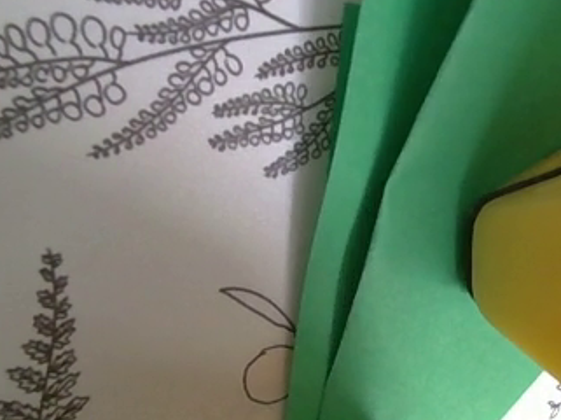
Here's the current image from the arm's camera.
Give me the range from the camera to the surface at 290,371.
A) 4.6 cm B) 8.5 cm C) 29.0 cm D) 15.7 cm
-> B) 8.5 cm
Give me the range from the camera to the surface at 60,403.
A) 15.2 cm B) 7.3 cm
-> B) 7.3 cm
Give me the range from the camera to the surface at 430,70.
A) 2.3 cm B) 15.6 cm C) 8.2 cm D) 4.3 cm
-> C) 8.2 cm
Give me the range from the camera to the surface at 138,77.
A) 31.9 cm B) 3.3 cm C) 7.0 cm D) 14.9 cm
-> C) 7.0 cm
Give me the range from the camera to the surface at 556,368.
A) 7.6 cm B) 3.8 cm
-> A) 7.6 cm
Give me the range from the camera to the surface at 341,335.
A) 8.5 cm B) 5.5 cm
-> A) 8.5 cm
